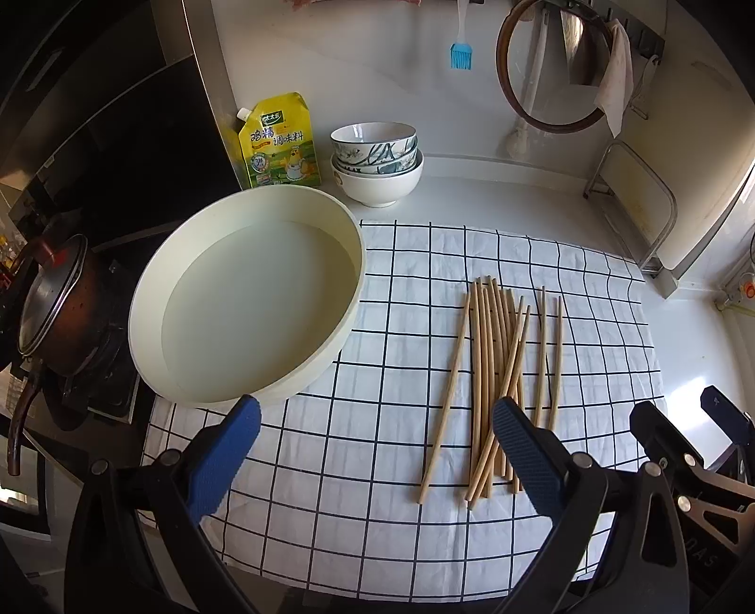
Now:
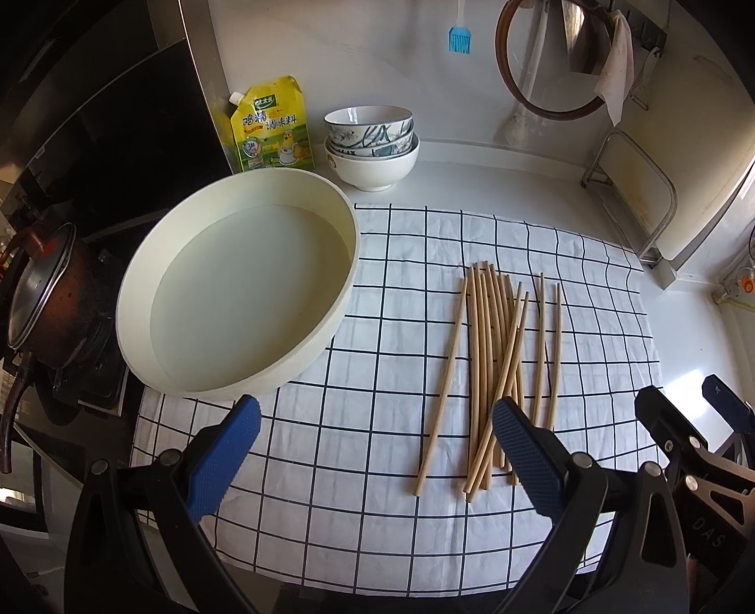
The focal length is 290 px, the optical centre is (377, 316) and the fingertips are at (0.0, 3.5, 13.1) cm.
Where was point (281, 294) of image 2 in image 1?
[290, 309]
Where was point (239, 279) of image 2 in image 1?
[249, 294]
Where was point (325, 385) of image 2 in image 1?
[333, 397]
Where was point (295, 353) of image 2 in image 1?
[304, 367]
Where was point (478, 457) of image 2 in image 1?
[480, 466]
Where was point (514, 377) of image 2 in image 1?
[515, 388]
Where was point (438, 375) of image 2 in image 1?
[441, 388]
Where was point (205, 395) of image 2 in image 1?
[216, 405]
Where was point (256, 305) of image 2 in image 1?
[266, 320]
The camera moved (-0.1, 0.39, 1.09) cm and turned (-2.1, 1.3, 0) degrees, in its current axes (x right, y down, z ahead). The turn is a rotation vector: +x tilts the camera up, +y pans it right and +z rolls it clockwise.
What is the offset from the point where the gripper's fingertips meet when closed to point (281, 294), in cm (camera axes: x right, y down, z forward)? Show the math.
In image 1: (290, 309)
Lens distortion: small
With the camera's turn undone = (290, 309) rotated by (2.1, -1.3, 0) degrees = (283, 298)
Parallax in y = 298 - 294 = 4 px, too small to triangulate
Depth by eye ~ 29.3 cm
Right of the camera ~ -10.1 cm
Down from the camera ~ -2.4 cm
Offset = (right, down, depth) - fingertips = (-10.1, -2.4, 29.3) - (0.0, 3.5, 13.1) = (-10.1, -5.9, 16.2) cm
Would closing now pinch that exact spot? no
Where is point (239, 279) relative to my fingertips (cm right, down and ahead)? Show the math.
In image 1: (249, 294)
Lens distortion: small
With the camera's turn undone = (249, 294) rotated by (2.1, -1.3, 0) degrees = (241, 283)
Parallax in y = 283 - 279 = 4 px, too small to triangulate
Depth by eye ~ 30.4 cm
Right of the camera ~ -15.8 cm
Down from the camera ~ -4.2 cm
Offset = (right, down, depth) - fingertips = (-15.8, -4.2, 30.4) - (0.0, 3.5, 13.1) = (-15.8, -7.7, 17.3) cm
Would closing now pinch that exact spot? no
